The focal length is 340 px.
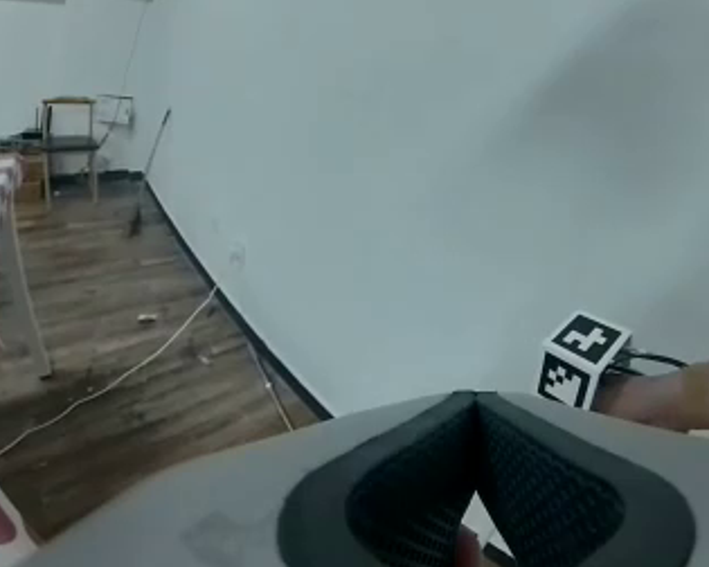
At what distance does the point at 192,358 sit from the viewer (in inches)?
55.29

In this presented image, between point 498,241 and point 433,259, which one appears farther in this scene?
point 433,259

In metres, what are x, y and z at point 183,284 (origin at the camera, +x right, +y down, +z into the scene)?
(-0.879, 0.021, 1.799)

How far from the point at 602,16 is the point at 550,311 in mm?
532

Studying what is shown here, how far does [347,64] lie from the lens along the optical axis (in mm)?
793

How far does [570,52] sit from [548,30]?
6.3cm

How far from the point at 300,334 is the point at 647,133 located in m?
1.120

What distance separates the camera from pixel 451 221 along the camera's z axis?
2.169 feet

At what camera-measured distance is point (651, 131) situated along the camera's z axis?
344 mm

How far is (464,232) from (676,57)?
49.3 centimetres

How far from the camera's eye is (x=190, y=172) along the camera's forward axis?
69.50 inches

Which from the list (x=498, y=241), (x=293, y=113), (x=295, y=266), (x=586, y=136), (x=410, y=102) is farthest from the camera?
(x=295, y=266)

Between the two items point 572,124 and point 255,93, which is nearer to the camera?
point 572,124

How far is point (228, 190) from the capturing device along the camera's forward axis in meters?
1.425

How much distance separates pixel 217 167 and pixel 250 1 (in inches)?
27.65

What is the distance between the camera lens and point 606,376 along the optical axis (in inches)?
10.29

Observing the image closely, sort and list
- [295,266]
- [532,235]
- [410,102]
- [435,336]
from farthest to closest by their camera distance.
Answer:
[295,266] > [435,336] > [410,102] > [532,235]

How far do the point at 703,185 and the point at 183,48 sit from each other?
2.396m

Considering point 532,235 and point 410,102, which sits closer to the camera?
point 532,235

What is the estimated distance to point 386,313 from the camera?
0.867 meters

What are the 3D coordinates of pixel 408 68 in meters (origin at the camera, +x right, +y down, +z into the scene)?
(0.094, -0.470, 0.657)

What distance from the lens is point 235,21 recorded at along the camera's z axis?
1234 mm

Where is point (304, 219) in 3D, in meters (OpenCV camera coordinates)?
(-0.152, -0.188, 1.044)
